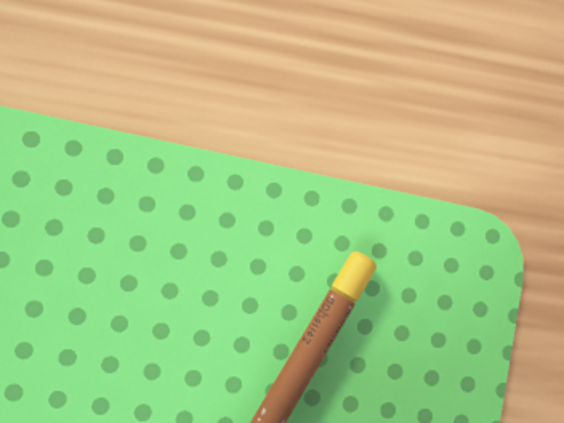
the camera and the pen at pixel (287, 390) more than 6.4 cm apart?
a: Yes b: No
a
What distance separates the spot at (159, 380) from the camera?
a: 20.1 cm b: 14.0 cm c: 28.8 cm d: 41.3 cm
b
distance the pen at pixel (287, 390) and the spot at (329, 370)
1.4 cm.
